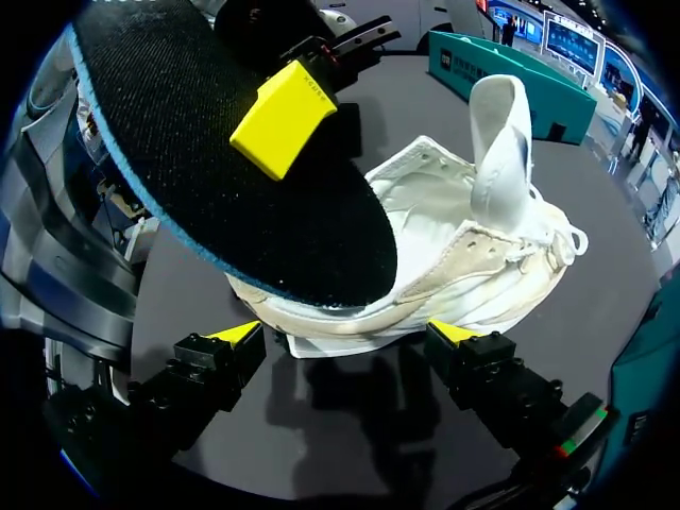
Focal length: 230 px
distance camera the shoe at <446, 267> That's 0.085m.
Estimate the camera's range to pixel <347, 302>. Close to 0.074m.
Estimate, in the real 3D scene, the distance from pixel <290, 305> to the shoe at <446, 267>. Approximately 0.072m.
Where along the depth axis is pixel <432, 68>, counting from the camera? 0.434m.
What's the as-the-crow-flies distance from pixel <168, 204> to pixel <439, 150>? Somewhere around 0.118m.
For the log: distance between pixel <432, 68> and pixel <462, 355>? Around 0.669m, point to point.
